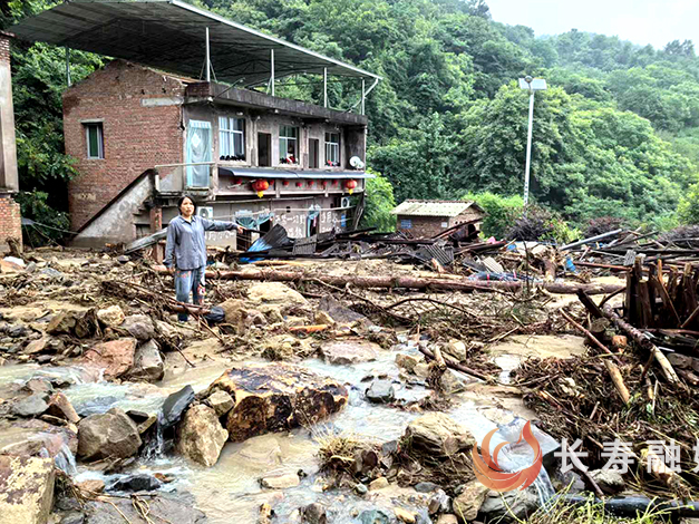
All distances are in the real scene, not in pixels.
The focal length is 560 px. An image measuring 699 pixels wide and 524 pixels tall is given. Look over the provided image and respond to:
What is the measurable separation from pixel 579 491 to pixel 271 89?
62.4ft

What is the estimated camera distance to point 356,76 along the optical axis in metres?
27.2

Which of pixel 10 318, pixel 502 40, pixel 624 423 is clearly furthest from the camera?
pixel 502 40

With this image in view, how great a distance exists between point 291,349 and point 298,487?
353 cm

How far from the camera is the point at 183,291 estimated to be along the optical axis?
8983mm

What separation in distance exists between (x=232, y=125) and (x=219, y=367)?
15361 millimetres

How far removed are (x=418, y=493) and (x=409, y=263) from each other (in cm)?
1430

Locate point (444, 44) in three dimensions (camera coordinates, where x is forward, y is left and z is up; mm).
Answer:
(54029, -9189, 21112)

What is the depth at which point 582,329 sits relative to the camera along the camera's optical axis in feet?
26.2

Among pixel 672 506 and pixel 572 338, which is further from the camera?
pixel 572 338

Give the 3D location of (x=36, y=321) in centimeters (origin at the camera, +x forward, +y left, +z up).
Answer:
(833, 460, -88)

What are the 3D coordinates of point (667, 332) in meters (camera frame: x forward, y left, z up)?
(7.12, -4.09, -0.91)

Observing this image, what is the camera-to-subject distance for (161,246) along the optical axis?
16060 mm

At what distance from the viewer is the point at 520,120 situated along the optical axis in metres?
38.2

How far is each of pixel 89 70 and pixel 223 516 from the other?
22.8 m

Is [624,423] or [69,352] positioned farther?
[69,352]

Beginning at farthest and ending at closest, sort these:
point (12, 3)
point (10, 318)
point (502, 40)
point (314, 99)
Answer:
point (502, 40), point (314, 99), point (12, 3), point (10, 318)

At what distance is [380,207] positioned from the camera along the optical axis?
34.7m

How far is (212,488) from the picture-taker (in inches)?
181

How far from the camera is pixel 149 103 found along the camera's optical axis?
61.9 ft

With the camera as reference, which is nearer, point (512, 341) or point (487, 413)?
point (487, 413)

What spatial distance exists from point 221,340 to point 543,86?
80.2 ft

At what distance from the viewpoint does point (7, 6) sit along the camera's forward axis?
2089cm
